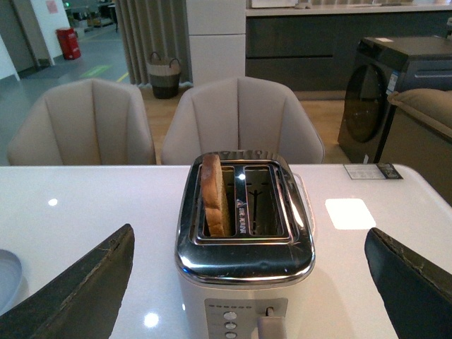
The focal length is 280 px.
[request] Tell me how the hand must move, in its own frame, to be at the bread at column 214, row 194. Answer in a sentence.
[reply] Go 2.2 centimetres left, 11.4 centimetres down and 19.2 centimetres forward.
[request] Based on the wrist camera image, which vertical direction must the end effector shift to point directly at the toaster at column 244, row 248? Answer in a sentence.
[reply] The gripper should go down.
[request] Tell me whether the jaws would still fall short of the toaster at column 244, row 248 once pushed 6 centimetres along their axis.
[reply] yep
